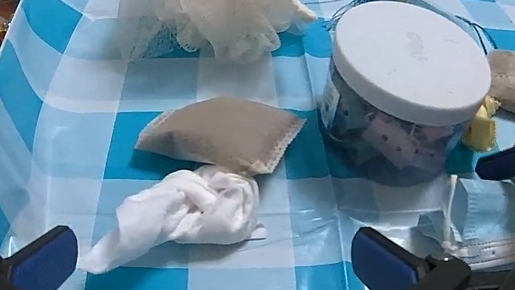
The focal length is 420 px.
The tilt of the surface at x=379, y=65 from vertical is 89 degrees.
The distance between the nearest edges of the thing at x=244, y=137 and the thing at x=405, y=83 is 13 mm.
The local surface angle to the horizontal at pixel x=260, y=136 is 8 degrees.
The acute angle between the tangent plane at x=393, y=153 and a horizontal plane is 88 degrees.
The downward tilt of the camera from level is 52 degrees.
